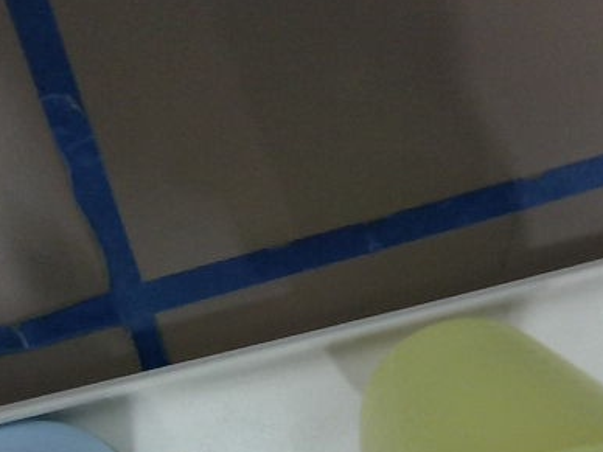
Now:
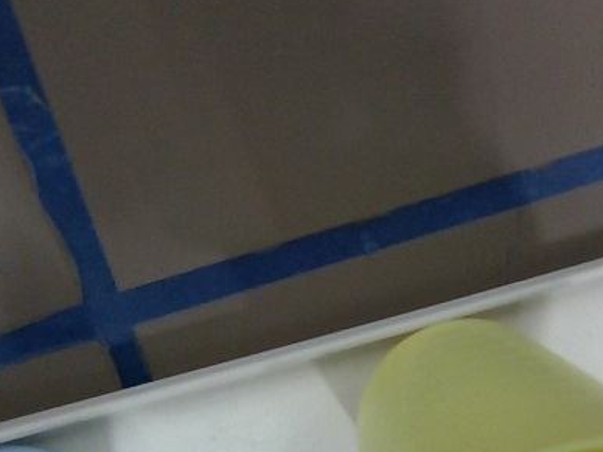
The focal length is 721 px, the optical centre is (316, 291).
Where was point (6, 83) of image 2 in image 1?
[48, 91]
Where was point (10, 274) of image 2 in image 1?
[45, 262]
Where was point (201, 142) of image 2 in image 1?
[221, 146]
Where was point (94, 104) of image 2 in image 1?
[126, 111]
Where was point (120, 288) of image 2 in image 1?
[144, 278]
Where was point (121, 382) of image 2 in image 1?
[142, 365]
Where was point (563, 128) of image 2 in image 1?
[555, 140]
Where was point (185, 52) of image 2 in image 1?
[209, 65]
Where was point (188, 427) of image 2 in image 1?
[203, 409]
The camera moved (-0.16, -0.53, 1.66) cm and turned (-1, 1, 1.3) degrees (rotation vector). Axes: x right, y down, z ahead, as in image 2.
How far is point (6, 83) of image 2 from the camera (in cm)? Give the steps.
Match in image 1: (48, 91)
Lens distortion: small
Without the rotation = (48, 91) rotated by (1, -1, -1.3) degrees = (28, 82)
Disparity in x = 28 - 6 = 22 px
Pixels from centre = 28 - 316 = -288 px
Depth = (focal length * move right - pixels from centre * move ahead) / disparity = (721 * (-0.16) - (-288) * 1.66) / 22 = (-115.36 - (-478.08)) / 22 = 362.72 / 22 = 16.5 cm
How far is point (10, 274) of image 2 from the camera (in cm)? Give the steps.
Match in image 1: (45, 262)
Lens distortion: small
Without the rotation = (45, 262) rotated by (1, -1, -1.3) degrees = (30, 255)
Disparity in x = 30 - 10 = 20 px
Pixels from centre = 30 - 316 = -286 px
Depth = (focal length * move right - pixels from centre * move ahead) / disparity = (721 * (-0.16) - (-286) * 1.66) / 20 = (-115.36 - (-474.76)) / 20 = 359.4 / 20 = 18.0 cm
